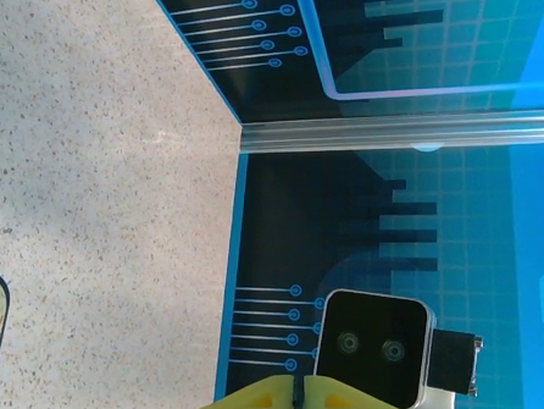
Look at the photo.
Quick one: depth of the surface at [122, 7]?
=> Its depth is about 45.3 centimetres.
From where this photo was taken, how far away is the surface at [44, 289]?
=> I'd estimate 34.6 centimetres.
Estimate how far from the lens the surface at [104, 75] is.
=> 42.3 centimetres, roughly.
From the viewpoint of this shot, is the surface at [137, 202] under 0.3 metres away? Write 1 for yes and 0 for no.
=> 0
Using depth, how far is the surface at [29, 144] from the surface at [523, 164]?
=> I get 65.1 centimetres.
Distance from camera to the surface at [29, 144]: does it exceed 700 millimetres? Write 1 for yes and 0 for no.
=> 0
